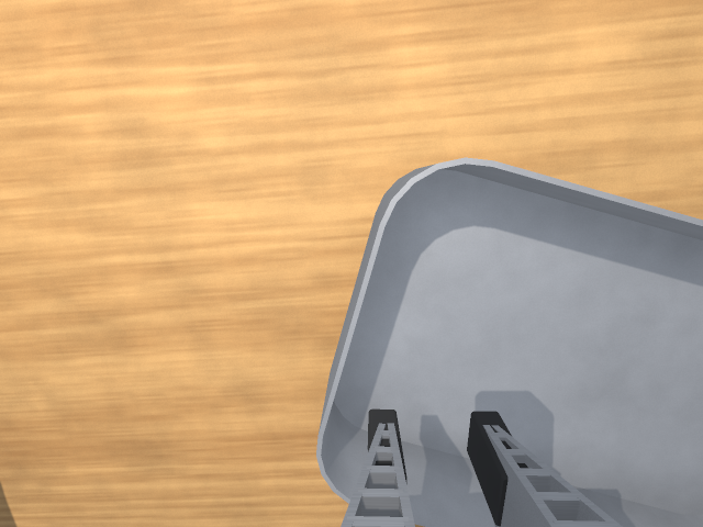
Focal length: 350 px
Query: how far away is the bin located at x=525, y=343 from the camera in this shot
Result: It's 0.234 meters away.
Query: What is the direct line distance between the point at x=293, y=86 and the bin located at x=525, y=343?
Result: Estimated: 0.218 meters.
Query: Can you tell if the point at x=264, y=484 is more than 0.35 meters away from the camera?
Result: No
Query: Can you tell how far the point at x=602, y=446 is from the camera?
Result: Close to 0.250 meters.
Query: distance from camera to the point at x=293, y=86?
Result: Depth: 0.207 meters.
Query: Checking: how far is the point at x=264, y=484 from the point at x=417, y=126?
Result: The distance is about 0.280 meters.
